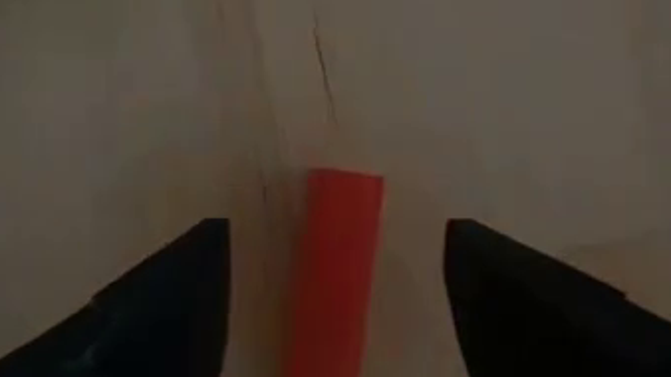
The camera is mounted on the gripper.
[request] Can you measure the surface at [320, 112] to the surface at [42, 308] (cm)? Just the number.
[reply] 7.8
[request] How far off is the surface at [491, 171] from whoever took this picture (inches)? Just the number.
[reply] 6.3
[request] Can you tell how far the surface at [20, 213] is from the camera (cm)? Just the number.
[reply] 14.3
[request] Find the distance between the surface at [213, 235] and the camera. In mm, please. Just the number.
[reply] 97
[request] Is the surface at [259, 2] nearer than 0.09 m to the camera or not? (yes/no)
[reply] no
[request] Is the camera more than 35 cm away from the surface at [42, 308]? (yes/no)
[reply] no
